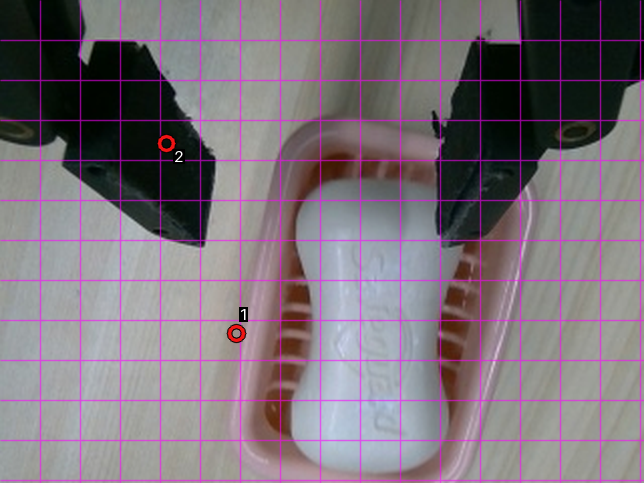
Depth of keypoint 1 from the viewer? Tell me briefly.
Estimated at 17.5 cm.
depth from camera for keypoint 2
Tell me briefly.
Approximately 8.6 cm.
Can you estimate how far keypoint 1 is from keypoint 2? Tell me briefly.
It's about 10.4 cm.
